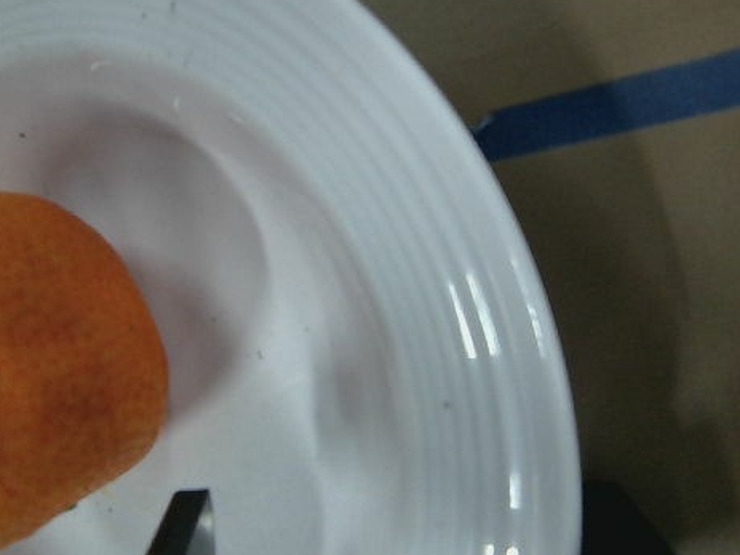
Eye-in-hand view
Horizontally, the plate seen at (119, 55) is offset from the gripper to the left.
